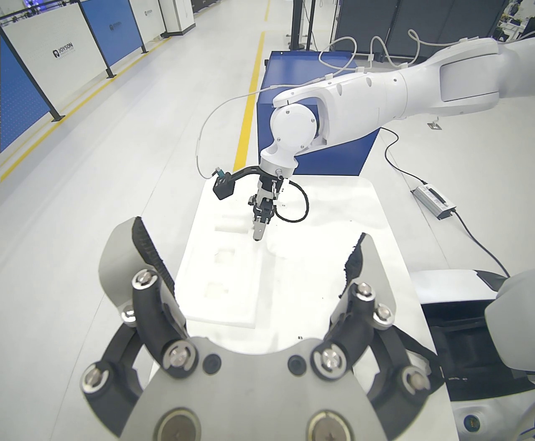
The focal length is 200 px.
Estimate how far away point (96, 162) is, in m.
1.82
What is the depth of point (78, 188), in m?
1.62
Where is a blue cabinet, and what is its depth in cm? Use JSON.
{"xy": [340, 155], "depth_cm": 72.9}
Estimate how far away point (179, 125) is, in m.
2.14
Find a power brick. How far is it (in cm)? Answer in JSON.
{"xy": [434, 201], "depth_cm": 132.6}
